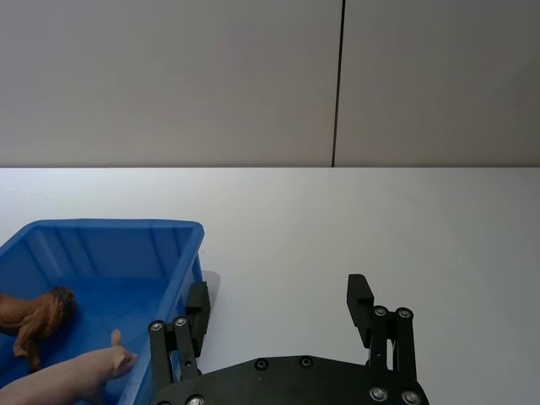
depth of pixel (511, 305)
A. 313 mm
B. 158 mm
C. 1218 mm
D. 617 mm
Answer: A.
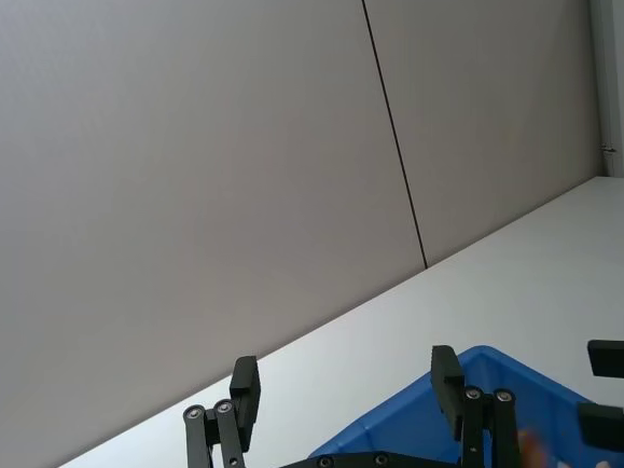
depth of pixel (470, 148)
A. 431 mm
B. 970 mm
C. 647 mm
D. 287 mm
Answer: C.
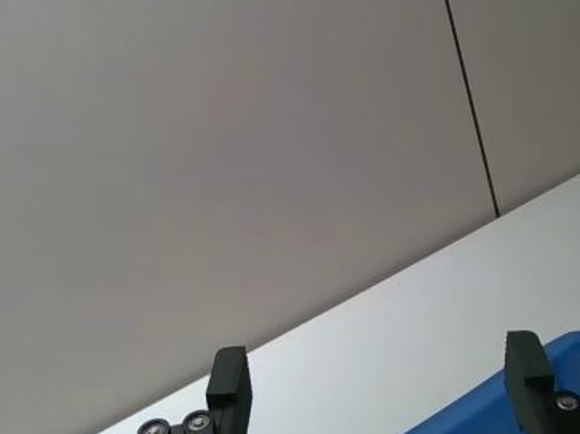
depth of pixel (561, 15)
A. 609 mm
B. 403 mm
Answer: A.
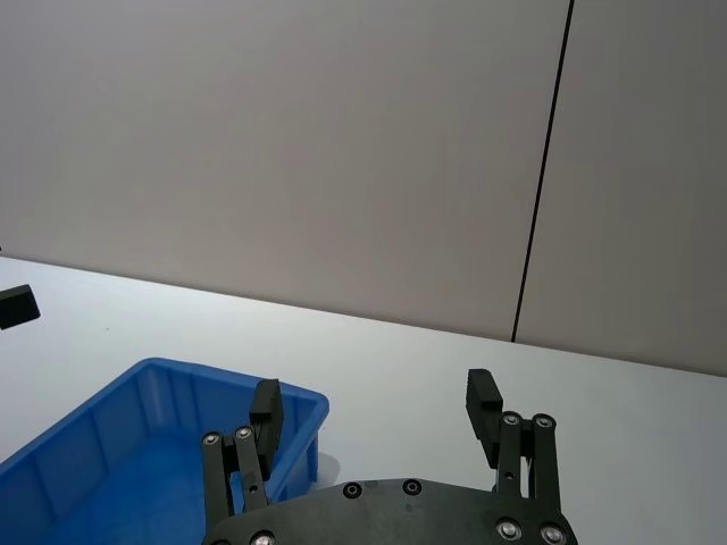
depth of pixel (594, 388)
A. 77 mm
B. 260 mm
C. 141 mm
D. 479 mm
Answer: D.
